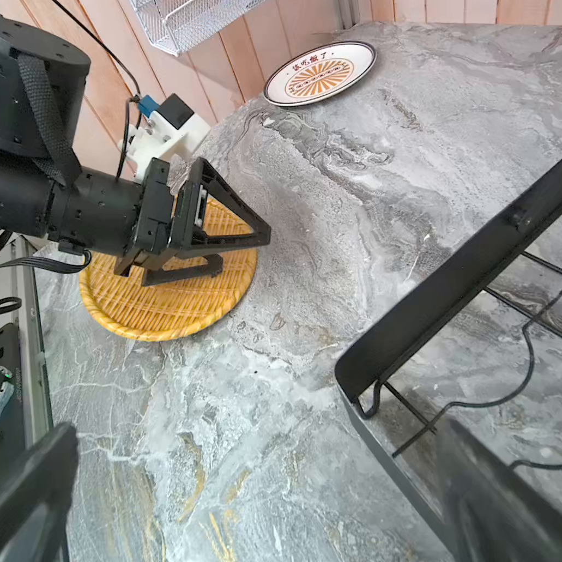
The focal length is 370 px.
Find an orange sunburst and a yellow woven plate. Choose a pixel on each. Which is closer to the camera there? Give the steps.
Orange sunburst: pixel (320, 73), depth ≈ 59.8 cm
Yellow woven plate: pixel (164, 303), depth ≈ 35.7 cm
Compare the depths: 35.7 < 59.8
Answer: yellow woven plate
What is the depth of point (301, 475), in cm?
23.0
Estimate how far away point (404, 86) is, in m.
0.489
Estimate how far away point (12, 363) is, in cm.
38.9
